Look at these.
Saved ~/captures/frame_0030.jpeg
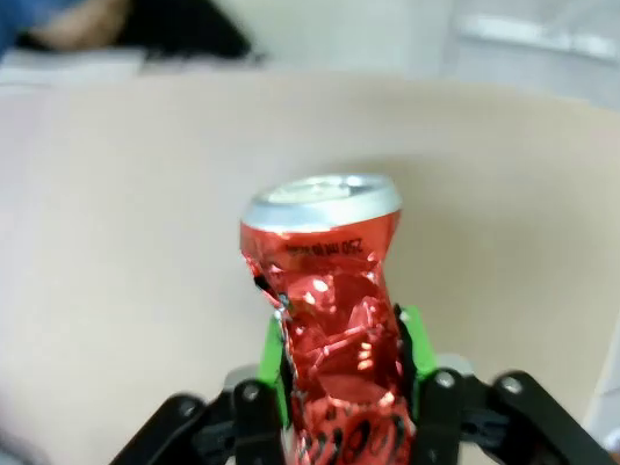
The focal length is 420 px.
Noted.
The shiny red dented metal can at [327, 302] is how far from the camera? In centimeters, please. 13.2 cm
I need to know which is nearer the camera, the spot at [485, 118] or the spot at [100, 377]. the spot at [485, 118]
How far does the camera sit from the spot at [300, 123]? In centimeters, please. 22.9 cm
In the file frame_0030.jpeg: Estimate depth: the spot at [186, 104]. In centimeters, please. 23.8 cm
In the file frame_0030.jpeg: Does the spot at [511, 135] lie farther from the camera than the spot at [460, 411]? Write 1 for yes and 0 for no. 1
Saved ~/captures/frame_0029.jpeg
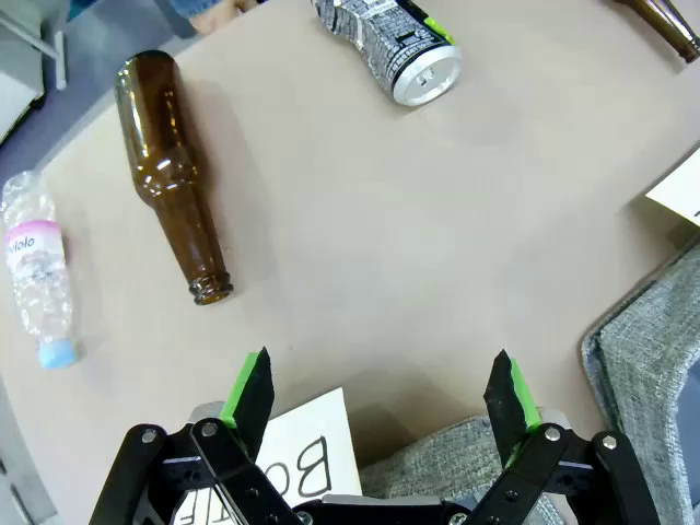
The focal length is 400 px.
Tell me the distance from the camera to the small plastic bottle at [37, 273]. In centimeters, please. 25.7 cm
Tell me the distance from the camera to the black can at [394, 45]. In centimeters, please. 20.6 cm
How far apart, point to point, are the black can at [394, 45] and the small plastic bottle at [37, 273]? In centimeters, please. 32.0 cm
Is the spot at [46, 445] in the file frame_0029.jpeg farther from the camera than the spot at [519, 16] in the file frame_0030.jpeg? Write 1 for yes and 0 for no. 0
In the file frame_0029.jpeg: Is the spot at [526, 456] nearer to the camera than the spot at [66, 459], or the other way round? the spot at [526, 456]
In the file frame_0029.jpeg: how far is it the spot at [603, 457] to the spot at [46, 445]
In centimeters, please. 42.7 cm
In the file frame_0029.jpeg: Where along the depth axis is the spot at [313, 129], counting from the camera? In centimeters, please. 25.8 cm
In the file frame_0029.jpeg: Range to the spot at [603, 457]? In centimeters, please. 8.0 cm
